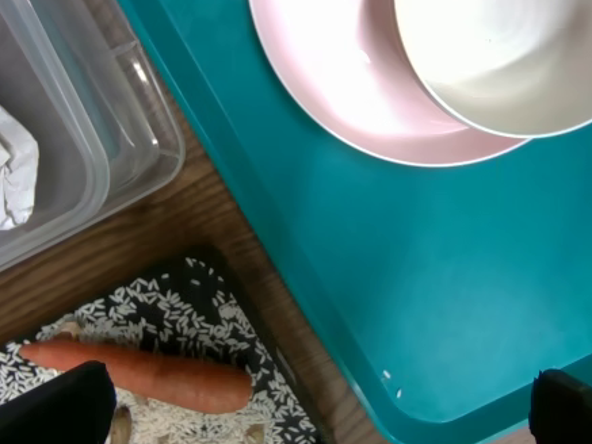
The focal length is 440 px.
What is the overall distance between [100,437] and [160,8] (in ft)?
0.670

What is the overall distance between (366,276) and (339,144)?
79 mm

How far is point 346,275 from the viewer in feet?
0.850

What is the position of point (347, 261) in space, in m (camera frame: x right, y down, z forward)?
(0.031, 0.023, 0.257)

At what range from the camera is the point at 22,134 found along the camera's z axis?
212 millimetres

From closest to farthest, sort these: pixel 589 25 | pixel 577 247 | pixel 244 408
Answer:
1. pixel 589 25
2. pixel 577 247
3. pixel 244 408

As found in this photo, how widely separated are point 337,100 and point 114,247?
152 millimetres

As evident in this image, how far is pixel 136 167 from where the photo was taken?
0.789 ft

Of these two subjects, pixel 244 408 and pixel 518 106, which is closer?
pixel 518 106

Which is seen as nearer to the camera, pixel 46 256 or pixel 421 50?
pixel 421 50

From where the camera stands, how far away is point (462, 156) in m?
0.226

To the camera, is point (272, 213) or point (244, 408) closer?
point (272, 213)

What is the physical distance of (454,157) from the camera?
22.6cm

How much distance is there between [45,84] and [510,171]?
25.3 cm

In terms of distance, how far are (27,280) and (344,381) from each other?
0.661 ft

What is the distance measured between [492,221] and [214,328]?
176 millimetres

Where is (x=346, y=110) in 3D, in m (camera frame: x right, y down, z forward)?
(0.026, -0.058, 0.229)

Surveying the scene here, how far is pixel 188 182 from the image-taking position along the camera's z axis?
0.825 ft

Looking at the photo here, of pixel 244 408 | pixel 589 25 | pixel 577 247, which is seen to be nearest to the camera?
pixel 589 25

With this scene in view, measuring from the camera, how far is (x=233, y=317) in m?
0.265

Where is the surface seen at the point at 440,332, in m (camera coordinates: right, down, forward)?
(0.090, 0.068, 0.266)

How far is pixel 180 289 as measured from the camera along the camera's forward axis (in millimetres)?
263

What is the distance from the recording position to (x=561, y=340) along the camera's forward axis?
264mm
